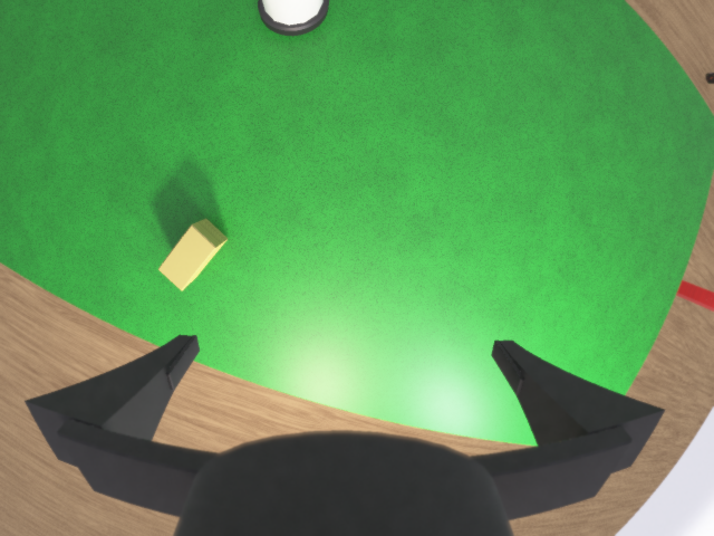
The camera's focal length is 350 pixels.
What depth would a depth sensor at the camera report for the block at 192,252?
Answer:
Its depth is about 363 millimeters.
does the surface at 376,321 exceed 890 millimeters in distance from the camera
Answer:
No.
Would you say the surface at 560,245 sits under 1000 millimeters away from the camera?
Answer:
Yes.
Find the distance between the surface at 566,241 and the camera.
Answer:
I'd say 490 millimeters.
